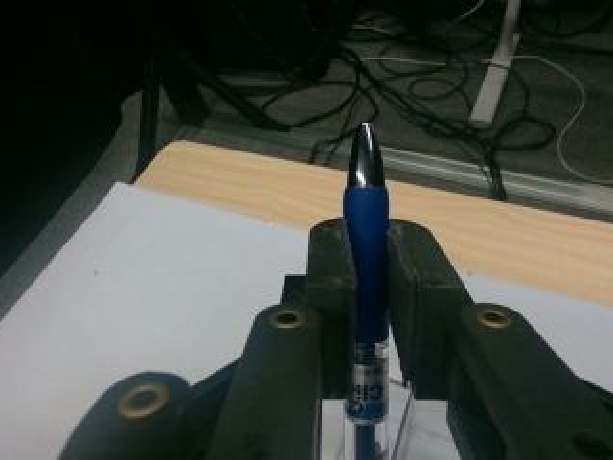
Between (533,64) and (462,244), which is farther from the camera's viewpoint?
(533,64)

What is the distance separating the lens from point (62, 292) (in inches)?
16.36

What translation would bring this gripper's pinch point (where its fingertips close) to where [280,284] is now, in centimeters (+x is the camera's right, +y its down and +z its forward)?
(-3.8, 4.2, 26.1)

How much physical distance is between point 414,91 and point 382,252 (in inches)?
58.22

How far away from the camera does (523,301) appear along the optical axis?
318mm

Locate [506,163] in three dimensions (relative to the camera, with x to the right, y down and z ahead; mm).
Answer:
(593, -196, 1194)

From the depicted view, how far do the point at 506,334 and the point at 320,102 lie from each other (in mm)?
1513

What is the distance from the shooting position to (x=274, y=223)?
0.44 metres

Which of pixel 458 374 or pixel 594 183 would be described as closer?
pixel 458 374

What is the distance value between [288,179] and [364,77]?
1.20 meters

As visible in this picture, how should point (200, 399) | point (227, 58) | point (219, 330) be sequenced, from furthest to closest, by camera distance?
1. point (227, 58)
2. point (219, 330)
3. point (200, 399)

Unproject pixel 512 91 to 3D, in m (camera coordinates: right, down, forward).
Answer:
(0.693, -0.467, 1.354)

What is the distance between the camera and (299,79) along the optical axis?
5.088 ft

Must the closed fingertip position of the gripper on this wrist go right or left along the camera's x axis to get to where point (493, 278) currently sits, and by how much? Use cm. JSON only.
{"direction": "right", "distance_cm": 13.9}

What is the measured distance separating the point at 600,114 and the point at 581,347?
125.7 centimetres

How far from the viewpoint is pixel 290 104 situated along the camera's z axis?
1526 millimetres

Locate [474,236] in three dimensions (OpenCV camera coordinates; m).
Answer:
(0.158, 0.006, 0.384)

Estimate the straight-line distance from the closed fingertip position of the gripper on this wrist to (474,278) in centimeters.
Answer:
26.0

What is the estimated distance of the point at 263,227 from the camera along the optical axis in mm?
414

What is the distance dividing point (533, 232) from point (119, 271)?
397mm

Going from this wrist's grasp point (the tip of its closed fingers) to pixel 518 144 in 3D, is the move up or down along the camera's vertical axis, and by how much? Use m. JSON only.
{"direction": "up", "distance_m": 0.266}

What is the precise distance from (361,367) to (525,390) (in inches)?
2.01

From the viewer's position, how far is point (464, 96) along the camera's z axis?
1.38 metres

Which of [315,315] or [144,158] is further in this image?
[144,158]

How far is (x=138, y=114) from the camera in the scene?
1527 millimetres

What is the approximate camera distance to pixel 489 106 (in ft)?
4.24

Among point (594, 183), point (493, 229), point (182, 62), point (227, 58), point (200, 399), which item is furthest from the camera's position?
point (227, 58)
